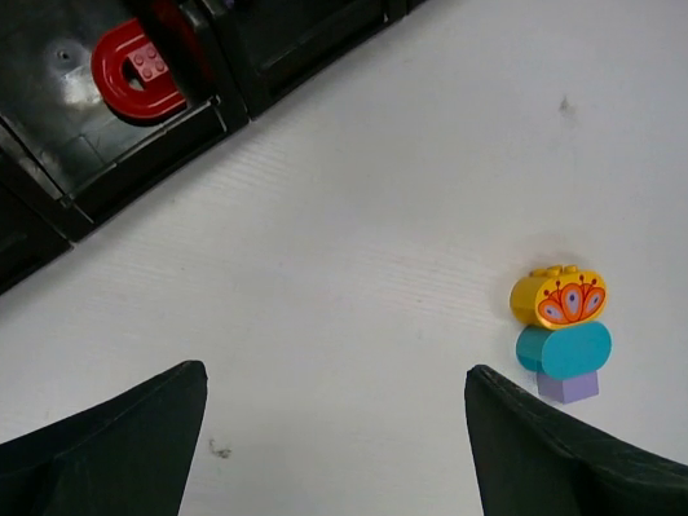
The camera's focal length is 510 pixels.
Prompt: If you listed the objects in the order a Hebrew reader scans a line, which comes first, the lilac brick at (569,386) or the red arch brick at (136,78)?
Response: The lilac brick

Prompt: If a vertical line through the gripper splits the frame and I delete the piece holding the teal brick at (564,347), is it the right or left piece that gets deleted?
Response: Right

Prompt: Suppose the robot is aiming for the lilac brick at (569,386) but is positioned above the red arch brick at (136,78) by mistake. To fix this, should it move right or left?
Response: Right

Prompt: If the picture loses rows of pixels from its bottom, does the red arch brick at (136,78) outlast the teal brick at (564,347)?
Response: Yes

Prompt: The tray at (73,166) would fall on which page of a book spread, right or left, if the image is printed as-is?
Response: Left

